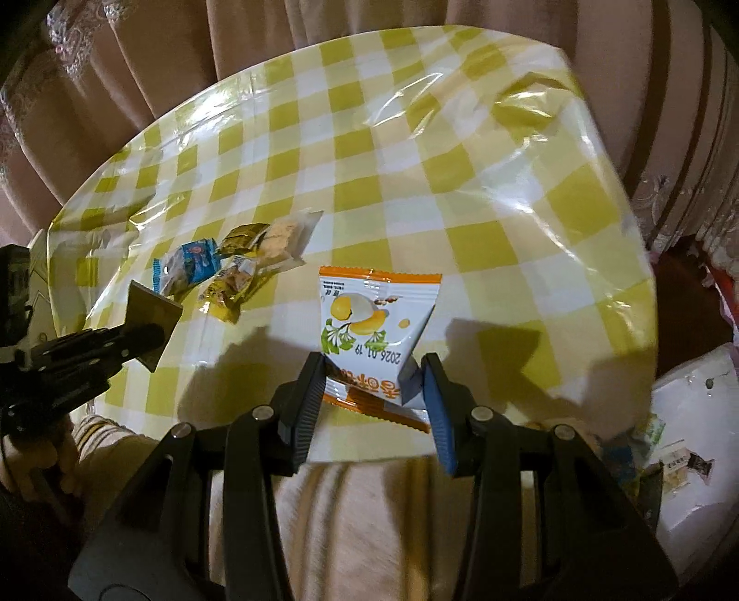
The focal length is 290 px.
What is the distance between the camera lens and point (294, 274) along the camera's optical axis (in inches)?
10.72

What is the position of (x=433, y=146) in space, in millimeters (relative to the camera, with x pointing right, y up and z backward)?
(74, 178, -321)

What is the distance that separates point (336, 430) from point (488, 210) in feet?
0.801

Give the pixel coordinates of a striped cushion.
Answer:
(360,509)

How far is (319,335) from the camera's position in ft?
0.752

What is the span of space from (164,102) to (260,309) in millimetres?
574

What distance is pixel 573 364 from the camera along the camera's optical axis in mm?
169

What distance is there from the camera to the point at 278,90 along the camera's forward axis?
40.7 centimetres

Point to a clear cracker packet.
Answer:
[287,236]

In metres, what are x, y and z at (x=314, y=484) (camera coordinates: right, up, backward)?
(-0.030, -0.099, -0.116)

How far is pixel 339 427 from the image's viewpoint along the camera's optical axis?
0.603 ft

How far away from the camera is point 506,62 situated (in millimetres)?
206

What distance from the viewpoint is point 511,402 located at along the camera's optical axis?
168 millimetres

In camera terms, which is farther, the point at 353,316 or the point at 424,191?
the point at 424,191

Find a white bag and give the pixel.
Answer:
(688,430)

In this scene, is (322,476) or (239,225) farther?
(239,225)

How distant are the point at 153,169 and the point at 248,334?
20.28 inches

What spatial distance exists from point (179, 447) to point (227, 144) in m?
0.535

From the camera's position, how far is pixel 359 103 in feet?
1.286

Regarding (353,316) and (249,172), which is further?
(249,172)
